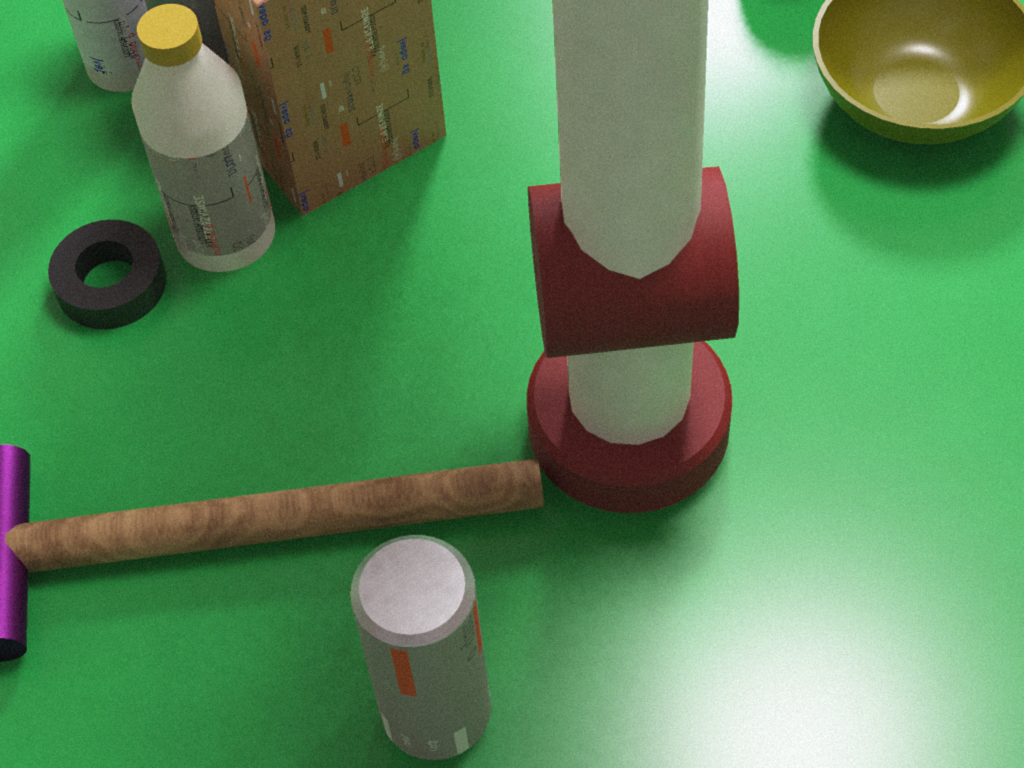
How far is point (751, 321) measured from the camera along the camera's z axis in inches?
40.56

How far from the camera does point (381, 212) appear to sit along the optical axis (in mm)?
1082

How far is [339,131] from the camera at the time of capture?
1.048m

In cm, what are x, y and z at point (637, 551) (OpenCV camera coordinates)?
(6.3, 8.4, 95.8)

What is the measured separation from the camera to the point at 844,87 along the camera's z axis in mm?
1102

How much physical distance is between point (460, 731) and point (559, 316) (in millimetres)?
199

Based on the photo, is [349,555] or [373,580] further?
[349,555]

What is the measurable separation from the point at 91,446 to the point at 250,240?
0.144 meters

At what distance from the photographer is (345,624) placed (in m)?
0.943

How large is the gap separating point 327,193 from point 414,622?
0.360 metres

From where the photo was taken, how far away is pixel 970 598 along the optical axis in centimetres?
93.6

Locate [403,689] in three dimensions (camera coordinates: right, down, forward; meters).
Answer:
(-0.047, 0.134, 0.831)

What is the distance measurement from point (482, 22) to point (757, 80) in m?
0.172

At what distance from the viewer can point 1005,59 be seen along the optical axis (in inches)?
43.16

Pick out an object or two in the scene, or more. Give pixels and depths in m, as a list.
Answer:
- bottle (200, 144): 0.973 m
- bowl (922, 64): 1.119 m

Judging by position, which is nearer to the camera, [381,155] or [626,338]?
[626,338]

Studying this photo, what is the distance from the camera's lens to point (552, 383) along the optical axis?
97.3 cm

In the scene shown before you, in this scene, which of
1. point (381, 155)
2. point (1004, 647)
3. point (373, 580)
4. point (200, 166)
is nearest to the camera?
point (373, 580)
